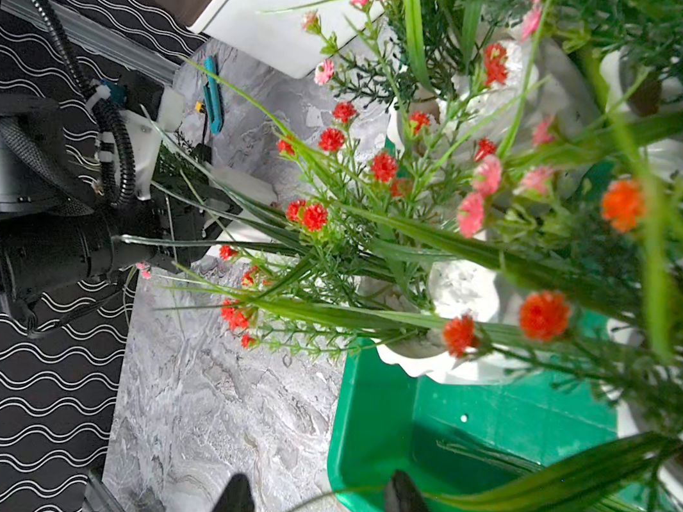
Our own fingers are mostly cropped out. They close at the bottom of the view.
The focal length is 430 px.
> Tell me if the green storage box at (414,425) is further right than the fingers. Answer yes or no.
yes
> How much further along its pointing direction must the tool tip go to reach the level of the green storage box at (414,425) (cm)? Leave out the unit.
15.0
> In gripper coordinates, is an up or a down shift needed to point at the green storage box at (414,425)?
down
